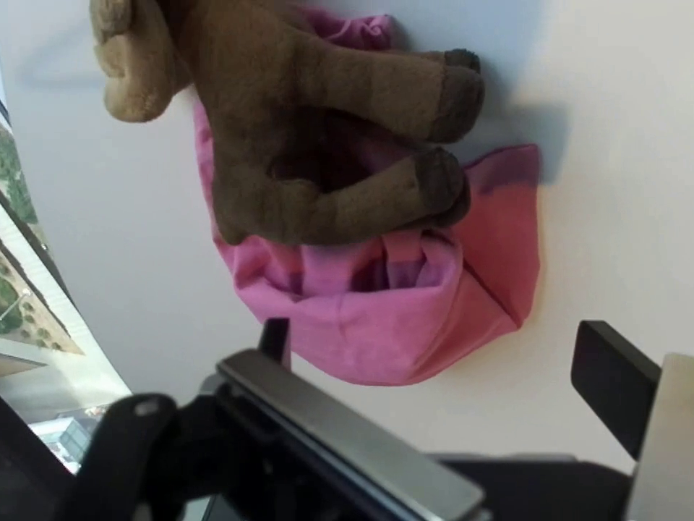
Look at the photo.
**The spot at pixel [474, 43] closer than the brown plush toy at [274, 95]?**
No.

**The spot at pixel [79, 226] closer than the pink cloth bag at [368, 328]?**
No.

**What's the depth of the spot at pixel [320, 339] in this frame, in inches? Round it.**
Around 12 in.

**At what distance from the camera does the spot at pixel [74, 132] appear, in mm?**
Around 321 mm.

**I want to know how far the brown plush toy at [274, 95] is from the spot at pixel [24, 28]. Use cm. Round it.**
Around 18 cm.

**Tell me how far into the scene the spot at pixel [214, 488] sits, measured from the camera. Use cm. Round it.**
Around 11 cm.

